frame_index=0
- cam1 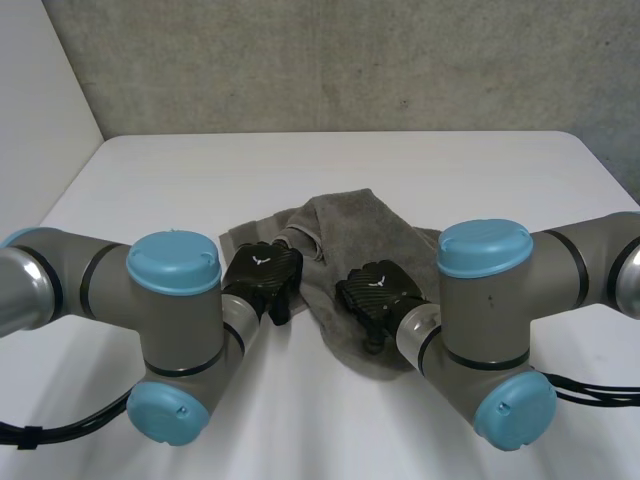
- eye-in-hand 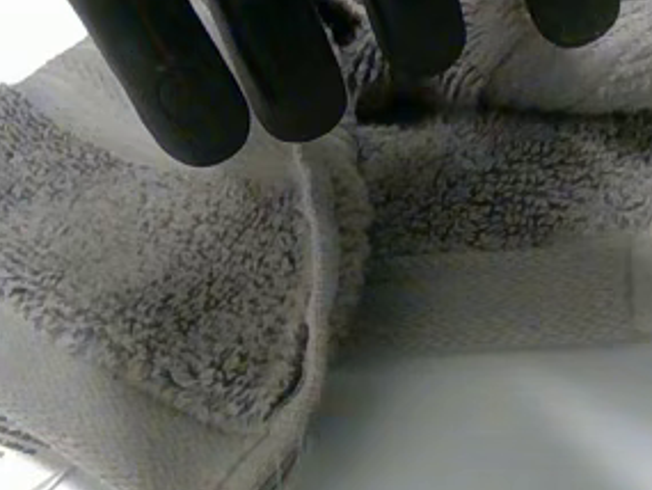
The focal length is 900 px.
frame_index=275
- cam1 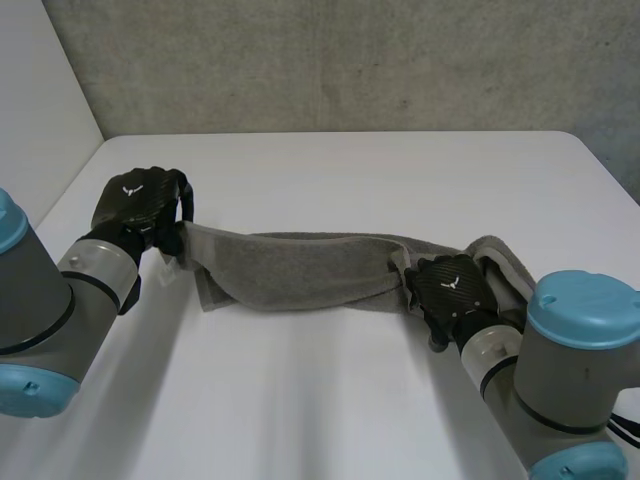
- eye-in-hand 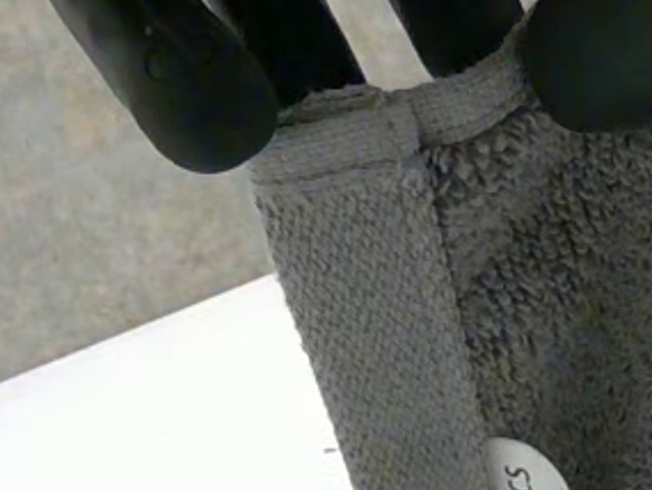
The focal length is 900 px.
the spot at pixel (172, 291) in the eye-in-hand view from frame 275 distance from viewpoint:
0.68 m.
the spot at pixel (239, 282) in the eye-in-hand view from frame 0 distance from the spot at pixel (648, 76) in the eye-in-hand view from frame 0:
0.09 m.
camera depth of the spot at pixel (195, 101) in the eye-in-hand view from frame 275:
0.11 m.
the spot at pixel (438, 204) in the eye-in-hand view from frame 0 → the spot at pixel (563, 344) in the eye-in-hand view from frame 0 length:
0.04 m.
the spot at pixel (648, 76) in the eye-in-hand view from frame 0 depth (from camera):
0.16 m.
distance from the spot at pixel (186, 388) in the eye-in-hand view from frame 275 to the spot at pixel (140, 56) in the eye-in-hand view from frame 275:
0.47 m.
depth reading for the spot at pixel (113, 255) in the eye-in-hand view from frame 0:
0.20 m.
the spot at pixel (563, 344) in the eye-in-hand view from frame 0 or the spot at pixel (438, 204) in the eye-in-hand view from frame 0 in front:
The spot at pixel (563, 344) in the eye-in-hand view from frame 0.
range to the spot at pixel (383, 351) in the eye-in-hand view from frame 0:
0.16 m.
